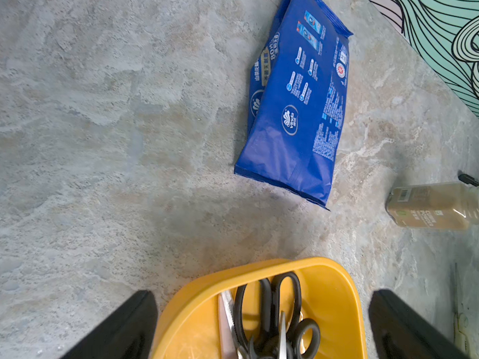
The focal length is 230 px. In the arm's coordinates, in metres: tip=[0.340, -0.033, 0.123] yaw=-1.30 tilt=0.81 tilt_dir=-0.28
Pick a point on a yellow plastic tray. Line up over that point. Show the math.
Yellow plastic tray: at (186, 340)
Going straight down, the gripper lands at: (220, 274)
Offset right in the picture ≈ -0.005 m
Offset up in the picture ≈ -0.056 m
Picture right, in the arm's axes = (cos(yaw), sin(yaw)) = (cos(-1.30), sin(-1.30)) = (0.267, -0.964)
Picture up, in the arm's axes = (-sin(yaw), cos(yaw)) = (0.964, 0.267)
Move = offset right × picture right + offset up × picture up = -0.005 × (0.267, -0.964) + (-0.056) × (0.964, 0.267) = (-0.055, -0.010) m
Goal = tip + move = (0.340, -0.033) + (-0.055, -0.010) = (0.285, -0.043) m
Length of the move = √((-0.055)² + (-0.010)²) = 0.056 m
Lined up before the move (within 0.02 m)? 0.056 ≥ 0.02, so no
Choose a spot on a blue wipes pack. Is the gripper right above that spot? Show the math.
Blue wipes pack: at (298, 81)
Going straight down, the gripper lands at: (220, 274)
Offset right in the picture ≈ 0.080 m
Offset up in the picture ≈ 0.158 m
Picture right, in the arm's axes = (cos(yaw), sin(yaw)) = (cos(-1.30), sin(-1.30)) = (0.267, -0.964)
Picture up, in the arm's axes = (-sin(yaw), cos(yaw)) = (0.964, 0.267)
Move = offset right × picture right + offset up × picture up = 0.080 × (0.267, -0.964) + 0.158 × (0.964, 0.267) = (0.174, -0.035) m
Goal = tip + move = (0.340, -0.033) + (0.174, -0.035) = (0.514, -0.068) m
Length of the move = √(0.174² + (-0.035)²) = 0.177 m
Lined up (within 0.02 m)? 0.177 ≥ 0.02, so no
